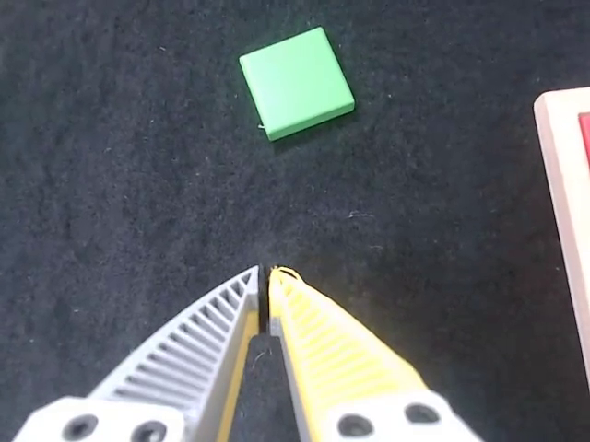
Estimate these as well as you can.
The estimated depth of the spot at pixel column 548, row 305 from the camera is 143 millimeters.
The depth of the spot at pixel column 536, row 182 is 151 millimeters.
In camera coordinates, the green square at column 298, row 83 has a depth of 158 millimeters.
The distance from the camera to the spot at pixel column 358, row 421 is 73 millimeters.
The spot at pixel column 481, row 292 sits 145 millimeters from the camera.
